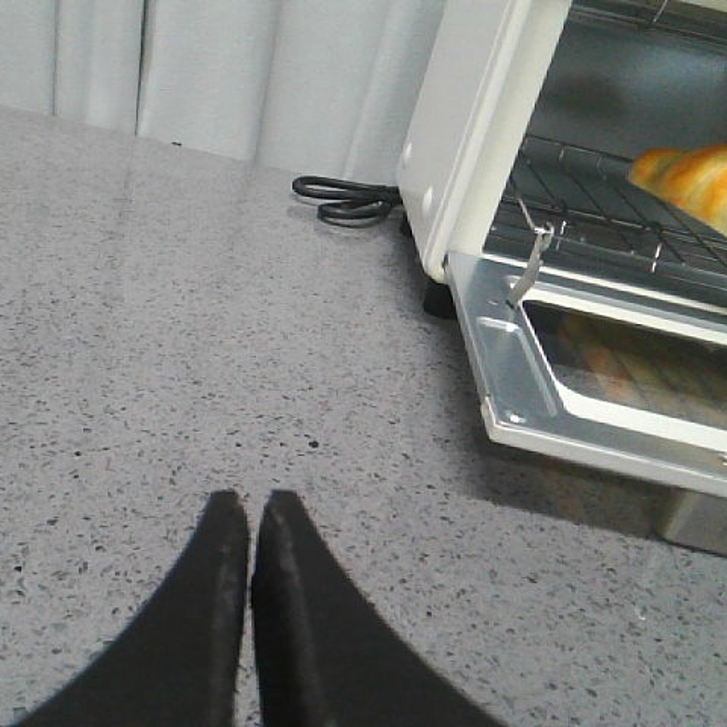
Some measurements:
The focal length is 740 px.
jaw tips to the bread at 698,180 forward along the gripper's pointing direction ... 28.6 cm.
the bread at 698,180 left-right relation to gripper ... Right.
